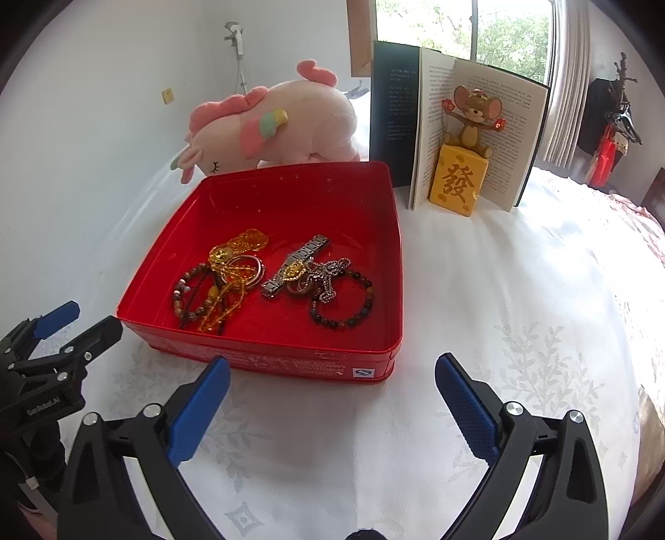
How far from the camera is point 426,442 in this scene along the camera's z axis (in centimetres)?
15.5

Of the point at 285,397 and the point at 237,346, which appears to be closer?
the point at 237,346

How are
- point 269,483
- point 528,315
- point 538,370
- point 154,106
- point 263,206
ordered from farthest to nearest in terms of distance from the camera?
point 154,106
point 263,206
point 528,315
point 538,370
point 269,483

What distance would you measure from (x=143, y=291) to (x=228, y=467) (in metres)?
0.189

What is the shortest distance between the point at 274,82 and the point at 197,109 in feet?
4.683

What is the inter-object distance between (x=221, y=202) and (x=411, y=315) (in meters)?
0.296

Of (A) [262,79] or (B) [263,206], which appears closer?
(B) [263,206]

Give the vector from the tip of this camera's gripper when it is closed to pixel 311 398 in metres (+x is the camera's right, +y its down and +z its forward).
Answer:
(-0.017, 0.056, 0.058)

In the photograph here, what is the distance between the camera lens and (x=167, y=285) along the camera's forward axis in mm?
252

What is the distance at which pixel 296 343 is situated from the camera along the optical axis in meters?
0.218

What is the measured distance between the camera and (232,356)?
0.174 metres

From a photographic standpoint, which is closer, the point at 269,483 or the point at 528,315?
the point at 269,483

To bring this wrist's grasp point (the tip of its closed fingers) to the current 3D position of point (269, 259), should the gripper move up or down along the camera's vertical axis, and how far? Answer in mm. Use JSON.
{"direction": "up", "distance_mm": 63}

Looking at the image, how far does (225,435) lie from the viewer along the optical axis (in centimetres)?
17.0

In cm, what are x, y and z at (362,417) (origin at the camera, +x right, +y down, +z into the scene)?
(2.3, 10.3, 17.4)

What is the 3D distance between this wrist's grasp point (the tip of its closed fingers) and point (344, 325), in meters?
0.090

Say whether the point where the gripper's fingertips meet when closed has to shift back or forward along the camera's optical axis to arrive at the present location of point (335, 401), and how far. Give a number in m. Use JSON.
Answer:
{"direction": "forward", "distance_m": 0.056}

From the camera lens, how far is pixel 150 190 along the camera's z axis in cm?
47.4

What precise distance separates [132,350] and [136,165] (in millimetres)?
1208

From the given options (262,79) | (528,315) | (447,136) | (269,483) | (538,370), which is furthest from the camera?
(262,79)

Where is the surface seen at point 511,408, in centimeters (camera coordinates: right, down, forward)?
(6.0, 4.2, 6.2)

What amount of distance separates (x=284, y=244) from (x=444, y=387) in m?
0.242

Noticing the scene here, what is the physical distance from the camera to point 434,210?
0.313 m

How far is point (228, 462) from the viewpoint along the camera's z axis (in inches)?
6.12

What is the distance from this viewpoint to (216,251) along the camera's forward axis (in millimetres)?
272

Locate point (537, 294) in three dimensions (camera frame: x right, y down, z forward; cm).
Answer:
(23.0, 1.3, 21.8)

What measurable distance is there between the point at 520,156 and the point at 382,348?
312 millimetres
